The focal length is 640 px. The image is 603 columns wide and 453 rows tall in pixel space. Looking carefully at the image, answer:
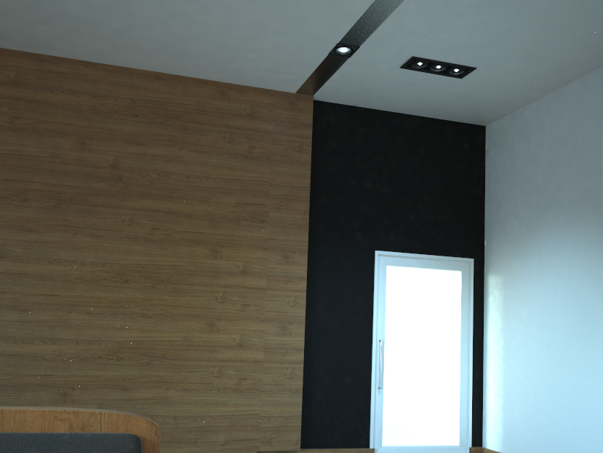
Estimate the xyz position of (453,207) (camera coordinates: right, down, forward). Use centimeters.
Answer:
(170, -21, 727)

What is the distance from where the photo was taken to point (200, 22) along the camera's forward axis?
534 centimetres

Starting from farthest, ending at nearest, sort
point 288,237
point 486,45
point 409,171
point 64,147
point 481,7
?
1. point 409,171
2. point 288,237
3. point 64,147
4. point 486,45
5. point 481,7

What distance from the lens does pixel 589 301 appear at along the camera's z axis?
570 centimetres

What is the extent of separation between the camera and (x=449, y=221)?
723 cm

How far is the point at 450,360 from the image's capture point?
701 cm

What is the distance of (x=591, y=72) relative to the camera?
19.7ft

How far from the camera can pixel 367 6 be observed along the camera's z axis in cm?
501

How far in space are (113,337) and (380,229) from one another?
2976 millimetres

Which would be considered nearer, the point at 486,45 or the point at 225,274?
the point at 486,45

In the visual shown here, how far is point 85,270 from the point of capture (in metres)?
5.85

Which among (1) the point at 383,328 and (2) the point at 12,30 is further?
(1) the point at 383,328

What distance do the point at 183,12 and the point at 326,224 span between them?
2.58 metres

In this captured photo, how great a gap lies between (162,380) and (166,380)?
34mm

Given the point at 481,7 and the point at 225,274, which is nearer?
the point at 481,7

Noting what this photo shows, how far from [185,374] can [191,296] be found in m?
0.74

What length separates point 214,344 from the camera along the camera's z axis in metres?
6.11

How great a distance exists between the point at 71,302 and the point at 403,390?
349 cm

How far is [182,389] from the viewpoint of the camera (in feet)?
19.5

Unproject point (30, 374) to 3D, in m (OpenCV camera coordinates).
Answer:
(-2.40, 1.31, 5.57)

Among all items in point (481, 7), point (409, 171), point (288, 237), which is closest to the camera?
point (481, 7)

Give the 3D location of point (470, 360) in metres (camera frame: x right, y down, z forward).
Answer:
(1.86, 1.47, 7.04)

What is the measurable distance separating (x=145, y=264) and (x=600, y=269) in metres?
4.08
